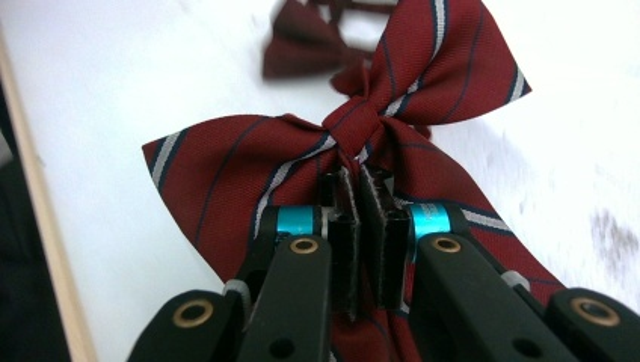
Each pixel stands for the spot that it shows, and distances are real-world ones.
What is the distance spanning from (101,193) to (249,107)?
102 mm

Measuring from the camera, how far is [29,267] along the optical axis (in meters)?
0.175

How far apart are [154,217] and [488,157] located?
0.183 m

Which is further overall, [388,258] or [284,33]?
[284,33]

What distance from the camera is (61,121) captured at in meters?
0.229

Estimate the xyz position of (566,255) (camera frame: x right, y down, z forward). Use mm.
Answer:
(109, 33, 143)

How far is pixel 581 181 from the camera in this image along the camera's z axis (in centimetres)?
15.8

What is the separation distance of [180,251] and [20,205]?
0.371 ft

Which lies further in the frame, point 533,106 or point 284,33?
point 284,33

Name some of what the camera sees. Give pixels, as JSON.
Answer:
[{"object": "plain dark maroon bow tie", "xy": [302, 39]}]

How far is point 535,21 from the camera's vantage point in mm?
213

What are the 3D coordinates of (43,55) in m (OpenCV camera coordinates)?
(-0.231, -0.104, 0.271)

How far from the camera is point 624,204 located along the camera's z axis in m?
0.150

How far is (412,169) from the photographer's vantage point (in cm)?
11.0

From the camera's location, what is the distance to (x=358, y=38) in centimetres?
22.8

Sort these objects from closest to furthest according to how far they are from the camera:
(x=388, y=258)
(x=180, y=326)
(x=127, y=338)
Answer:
(x=180, y=326) < (x=388, y=258) < (x=127, y=338)

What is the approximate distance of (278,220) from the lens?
8.3 centimetres

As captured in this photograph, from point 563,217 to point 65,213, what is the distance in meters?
0.266
